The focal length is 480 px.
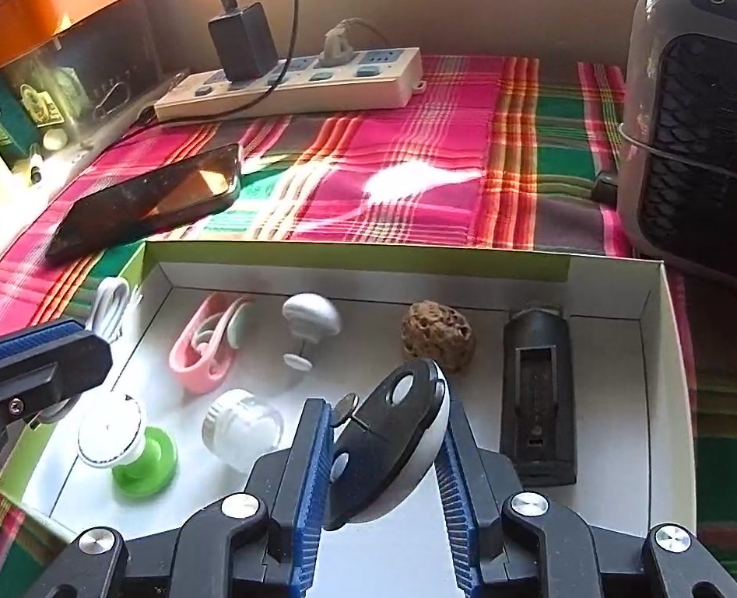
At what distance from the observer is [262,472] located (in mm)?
91

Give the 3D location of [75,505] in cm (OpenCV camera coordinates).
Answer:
(-13.0, 9.2, 16.9)

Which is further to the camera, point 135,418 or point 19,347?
point 135,418

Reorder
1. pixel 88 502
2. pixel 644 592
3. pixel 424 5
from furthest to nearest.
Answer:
pixel 424 5 > pixel 88 502 > pixel 644 592

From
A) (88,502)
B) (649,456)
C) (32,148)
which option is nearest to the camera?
(649,456)

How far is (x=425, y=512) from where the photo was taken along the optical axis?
15.0 centimetres

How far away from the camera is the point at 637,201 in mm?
180

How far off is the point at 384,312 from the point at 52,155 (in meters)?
0.505

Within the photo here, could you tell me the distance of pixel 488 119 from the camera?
0.318 m

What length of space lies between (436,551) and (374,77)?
0.321 m

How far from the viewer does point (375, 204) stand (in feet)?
0.864

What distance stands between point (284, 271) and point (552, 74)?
302 millimetres

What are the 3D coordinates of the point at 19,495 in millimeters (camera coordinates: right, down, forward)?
(-145, 82, 147)

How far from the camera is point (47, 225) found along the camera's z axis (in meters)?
0.348

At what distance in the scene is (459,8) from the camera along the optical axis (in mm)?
404

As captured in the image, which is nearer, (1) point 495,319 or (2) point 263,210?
(1) point 495,319

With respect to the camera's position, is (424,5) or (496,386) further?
(424,5)

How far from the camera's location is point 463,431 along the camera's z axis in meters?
0.101

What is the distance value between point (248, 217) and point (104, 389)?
0.134 metres

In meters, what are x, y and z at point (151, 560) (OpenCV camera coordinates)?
(-0.038, 0.045, 0.068)

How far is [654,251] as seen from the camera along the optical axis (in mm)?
190

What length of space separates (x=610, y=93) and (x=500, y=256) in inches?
9.93

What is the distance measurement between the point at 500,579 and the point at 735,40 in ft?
0.584
